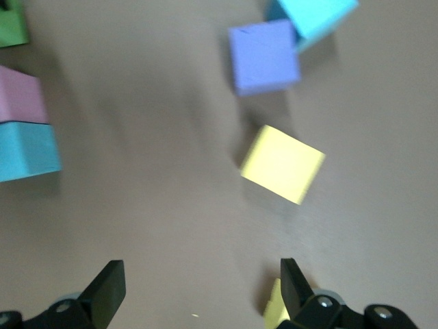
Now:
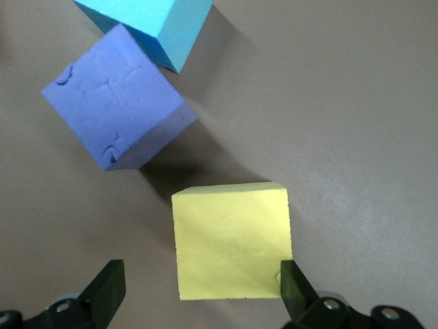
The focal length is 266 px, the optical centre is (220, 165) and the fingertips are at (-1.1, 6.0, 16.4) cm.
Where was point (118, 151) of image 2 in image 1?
[248, 82]
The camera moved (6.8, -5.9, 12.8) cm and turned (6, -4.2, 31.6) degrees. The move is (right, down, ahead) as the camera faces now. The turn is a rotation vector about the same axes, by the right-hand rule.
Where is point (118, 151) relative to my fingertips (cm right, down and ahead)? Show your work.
Match in image 1: (248, 82)
Lens distortion: small
Without the rotation = (248, 82) rotated by (-6, 4.2, -31.6) degrees = (227, 103)
Shift in x = 227 - 118 = 109 px
Pixels from centre = 227 - 220 = 7 px
Depth = (focal length * move right - pixels from centre * move ahead) / shift = (266 * 6.8 - 7 * 12.8) / 109 = (1808.8 - 89.6) / 109 = 1719.2 / 109 = 15.8 cm
Right of the camera = (x - centre x) * depth / focal length = (118 - 220) * 15.8 / 266 = -6.1 cm
Down from the camera = (y - centre y) * depth / focal length = (151 - 165) * 15.8 / 266 = -0.8 cm
Offset = (right, down, depth) - fingertips = (-6.1, -0.8, 15.8) - (-1.1, 6.0, 16.4) = (-5.0, -6.8, -0.6) cm
Between the fingers? no
